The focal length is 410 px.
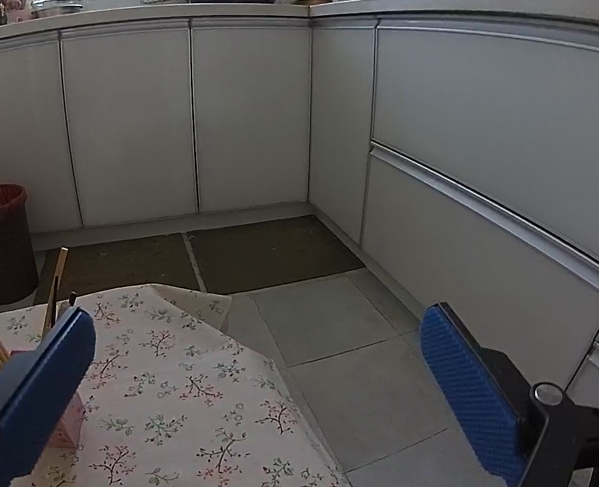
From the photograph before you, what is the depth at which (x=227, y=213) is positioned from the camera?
55.35 inches

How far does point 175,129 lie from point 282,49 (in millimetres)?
429

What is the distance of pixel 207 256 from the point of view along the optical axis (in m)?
1.27

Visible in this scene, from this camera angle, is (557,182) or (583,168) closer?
(583,168)

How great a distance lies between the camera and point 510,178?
0.63 metres

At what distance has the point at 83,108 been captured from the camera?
1.04m

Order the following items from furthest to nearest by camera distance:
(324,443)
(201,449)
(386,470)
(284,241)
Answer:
(284,241), (324,443), (386,470), (201,449)

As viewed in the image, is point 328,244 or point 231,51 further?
point 328,244

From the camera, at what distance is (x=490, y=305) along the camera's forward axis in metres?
0.72

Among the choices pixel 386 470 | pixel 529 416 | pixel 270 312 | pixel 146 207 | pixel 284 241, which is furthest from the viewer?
pixel 284 241

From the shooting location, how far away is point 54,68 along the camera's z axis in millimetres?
944

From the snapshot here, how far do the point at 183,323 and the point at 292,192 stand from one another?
0.92m

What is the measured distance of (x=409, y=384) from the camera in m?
0.83

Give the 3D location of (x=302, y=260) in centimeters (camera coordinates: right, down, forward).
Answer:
(1.0, 5.5, 127.1)

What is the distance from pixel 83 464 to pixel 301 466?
0.24m

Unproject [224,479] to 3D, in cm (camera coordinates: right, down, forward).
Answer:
(-7.2, 25.4, 37.5)

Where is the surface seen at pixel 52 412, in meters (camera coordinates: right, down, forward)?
(-0.057, 0.042, 0.078)

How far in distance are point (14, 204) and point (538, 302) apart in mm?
1206

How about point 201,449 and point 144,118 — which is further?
point 144,118

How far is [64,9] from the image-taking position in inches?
45.90

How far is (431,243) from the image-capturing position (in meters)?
0.87

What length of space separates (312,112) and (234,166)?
0.32 m

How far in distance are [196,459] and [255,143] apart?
107.5 centimetres
